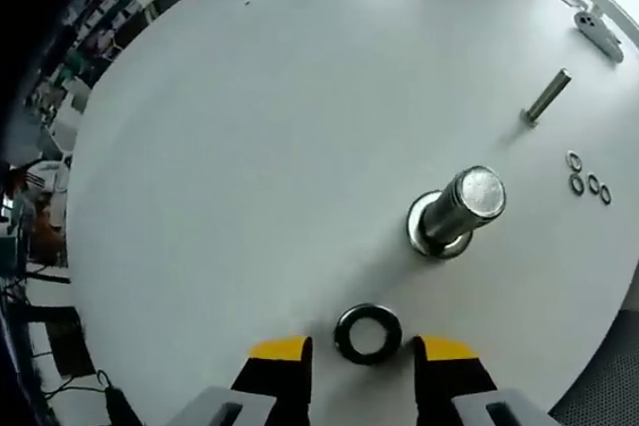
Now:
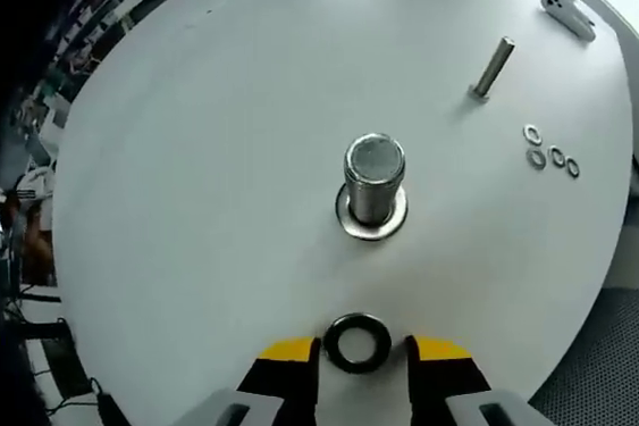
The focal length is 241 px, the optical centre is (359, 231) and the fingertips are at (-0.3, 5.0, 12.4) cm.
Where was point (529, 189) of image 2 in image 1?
[568, 213]
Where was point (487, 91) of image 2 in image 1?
[538, 116]
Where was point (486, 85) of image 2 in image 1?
[538, 111]
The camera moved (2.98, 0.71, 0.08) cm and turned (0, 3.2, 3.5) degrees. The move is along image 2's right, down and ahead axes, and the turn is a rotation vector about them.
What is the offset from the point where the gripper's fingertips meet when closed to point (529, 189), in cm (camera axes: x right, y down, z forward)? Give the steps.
Match in image 1: (568, 213)
Lens distortion: too large to triangulate
Depth by eye ≈ 13.7 cm
Right of the camera ≈ 12.0 cm
Down from the camera ≈ -3.0 cm
From the fingertips = (right, down, depth) - fingertips = (12.0, -3.0, 13.7) - (-0.3, 5.0, 12.4) = (12.3, -8.0, 1.3) cm
Between the fingers? no
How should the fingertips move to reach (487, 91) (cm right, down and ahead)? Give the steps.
Match in image 1: (538, 116)
Lens distortion: too large to triangulate
Depth by eye ≈ 13.8 cm
Right of the camera ≈ 9.5 cm
Down from the camera ≈ -10.4 cm
From the fingertips = (right, down, depth) - fingertips = (9.5, -10.4, 13.8) - (-0.3, 5.0, 12.4) = (9.8, -15.4, 1.4) cm
Between the fingers? no
